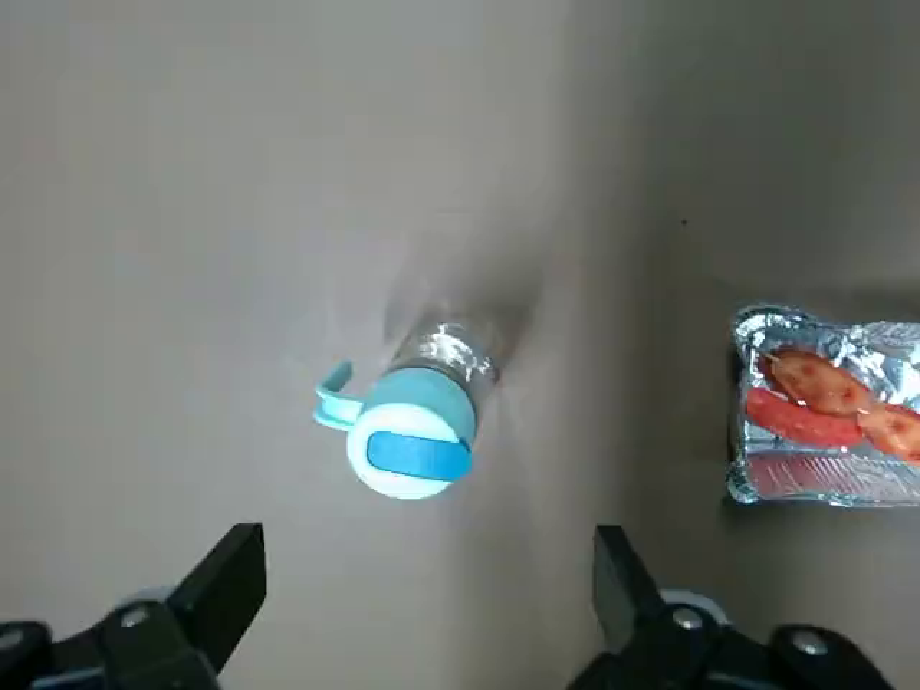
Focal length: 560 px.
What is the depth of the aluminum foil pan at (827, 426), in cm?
46.2
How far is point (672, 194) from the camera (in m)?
0.434
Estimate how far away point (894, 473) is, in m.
0.450
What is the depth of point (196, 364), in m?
0.494
